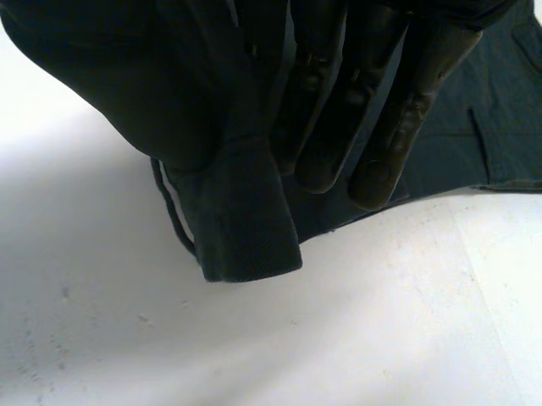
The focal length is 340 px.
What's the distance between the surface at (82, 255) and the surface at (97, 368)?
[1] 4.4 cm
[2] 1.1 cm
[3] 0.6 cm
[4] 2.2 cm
[1] 4.4 cm

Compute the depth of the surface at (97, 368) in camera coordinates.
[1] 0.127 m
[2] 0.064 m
[1] 0.127 m

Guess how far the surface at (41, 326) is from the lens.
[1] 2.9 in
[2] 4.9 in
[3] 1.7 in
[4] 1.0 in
[2] 4.9 in

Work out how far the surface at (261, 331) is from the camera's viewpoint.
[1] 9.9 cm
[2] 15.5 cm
[2] 15.5 cm

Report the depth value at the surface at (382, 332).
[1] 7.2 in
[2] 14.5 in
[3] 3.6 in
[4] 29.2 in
[1] 7.2 in

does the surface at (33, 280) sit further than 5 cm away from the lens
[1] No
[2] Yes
[2] Yes

